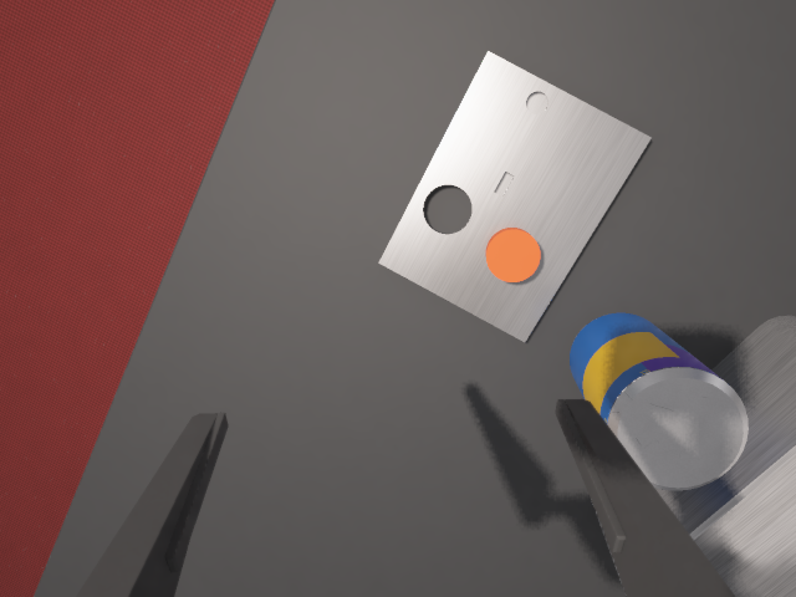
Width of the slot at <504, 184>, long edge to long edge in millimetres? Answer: 7
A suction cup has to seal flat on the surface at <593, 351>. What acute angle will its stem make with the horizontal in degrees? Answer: 0
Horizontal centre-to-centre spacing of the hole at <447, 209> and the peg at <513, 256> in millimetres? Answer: 53
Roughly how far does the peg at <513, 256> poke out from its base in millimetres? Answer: 17
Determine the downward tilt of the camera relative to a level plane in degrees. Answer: 76
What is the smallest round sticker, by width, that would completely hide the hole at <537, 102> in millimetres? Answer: 14
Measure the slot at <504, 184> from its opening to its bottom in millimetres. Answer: 5
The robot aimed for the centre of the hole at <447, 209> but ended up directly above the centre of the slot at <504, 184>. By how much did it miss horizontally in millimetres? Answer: 41
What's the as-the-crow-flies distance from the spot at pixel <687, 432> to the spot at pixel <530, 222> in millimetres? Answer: 161
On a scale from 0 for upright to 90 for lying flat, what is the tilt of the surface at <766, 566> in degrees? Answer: 0
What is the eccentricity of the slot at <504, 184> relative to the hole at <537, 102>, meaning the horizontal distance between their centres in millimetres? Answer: 54
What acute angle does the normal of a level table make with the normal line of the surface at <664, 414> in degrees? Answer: 0
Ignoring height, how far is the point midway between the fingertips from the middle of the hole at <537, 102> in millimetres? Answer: 124
